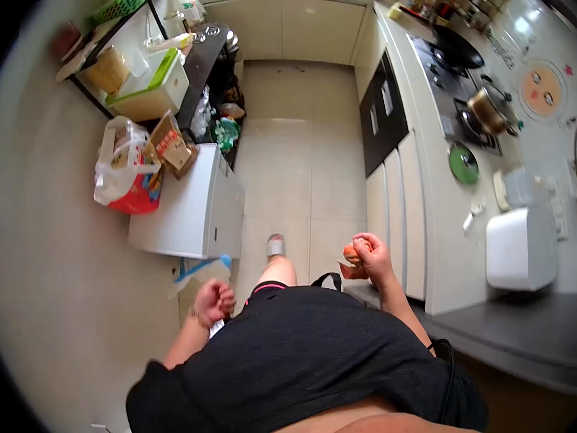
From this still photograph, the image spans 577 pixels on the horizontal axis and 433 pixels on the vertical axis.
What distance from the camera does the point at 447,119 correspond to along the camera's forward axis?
64.4 cm

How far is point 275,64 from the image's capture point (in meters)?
1.74

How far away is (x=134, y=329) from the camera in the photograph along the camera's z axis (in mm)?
1095

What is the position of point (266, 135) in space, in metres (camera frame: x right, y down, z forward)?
(-0.170, -0.592, 1.548)

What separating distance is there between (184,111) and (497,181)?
4.182 ft

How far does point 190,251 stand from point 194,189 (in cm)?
24.2

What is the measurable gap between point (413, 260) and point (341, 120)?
1211mm

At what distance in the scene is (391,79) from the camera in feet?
2.84

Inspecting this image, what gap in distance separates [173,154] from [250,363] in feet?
2.55

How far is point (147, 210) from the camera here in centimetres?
74.2

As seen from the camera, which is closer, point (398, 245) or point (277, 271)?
point (277, 271)

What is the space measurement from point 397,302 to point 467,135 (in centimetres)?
75.2

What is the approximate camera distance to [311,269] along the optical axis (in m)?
1.35

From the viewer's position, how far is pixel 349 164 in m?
1.43

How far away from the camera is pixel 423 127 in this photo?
64.2 centimetres

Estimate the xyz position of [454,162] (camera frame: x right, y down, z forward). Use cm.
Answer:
(58.0, -18.9, 60.5)

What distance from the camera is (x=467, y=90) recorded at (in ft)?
2.23

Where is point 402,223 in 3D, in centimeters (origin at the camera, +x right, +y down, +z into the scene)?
(46.4, 3.1, 81.7)

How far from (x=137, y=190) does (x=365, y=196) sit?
4.023ft
